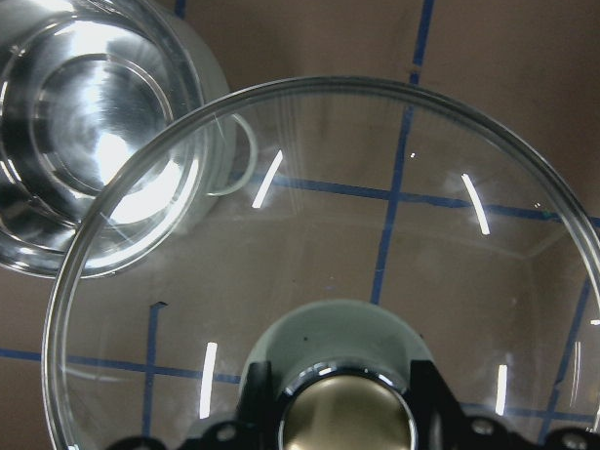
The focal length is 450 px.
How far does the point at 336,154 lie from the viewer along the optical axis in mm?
452

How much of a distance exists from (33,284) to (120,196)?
0.387 metres

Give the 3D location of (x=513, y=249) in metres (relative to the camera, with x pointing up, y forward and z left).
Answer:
(-0.026, 0.472, -0.224)

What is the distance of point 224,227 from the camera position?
0.458 meters

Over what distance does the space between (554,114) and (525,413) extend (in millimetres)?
332

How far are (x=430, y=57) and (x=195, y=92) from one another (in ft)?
0.800

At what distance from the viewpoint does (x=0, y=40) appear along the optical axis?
0.390m

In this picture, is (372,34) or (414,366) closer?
(414,366)

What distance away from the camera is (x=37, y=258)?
37.9 centimetres

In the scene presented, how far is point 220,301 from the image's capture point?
0.482 m

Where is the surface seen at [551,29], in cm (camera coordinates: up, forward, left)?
(19.7, 45.1, -25.4)

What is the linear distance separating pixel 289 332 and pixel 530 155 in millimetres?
123

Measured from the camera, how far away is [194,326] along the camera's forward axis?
492 mm

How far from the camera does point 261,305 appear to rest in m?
0.484

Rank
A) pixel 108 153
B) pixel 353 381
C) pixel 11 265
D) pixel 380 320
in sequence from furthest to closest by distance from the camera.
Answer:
pixel 108 153 → pixel 11 265 → pixel 380 320 → pixel 353 381

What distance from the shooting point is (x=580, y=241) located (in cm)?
18.6

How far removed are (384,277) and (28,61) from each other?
1.311ft

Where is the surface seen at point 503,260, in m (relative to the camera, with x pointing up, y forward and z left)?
(-0.037, 0.474, -0.214)

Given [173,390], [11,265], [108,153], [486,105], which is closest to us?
[11,265]

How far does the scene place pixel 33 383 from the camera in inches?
20.89

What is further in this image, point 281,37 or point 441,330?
point 441,330

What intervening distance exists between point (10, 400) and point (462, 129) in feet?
1.927
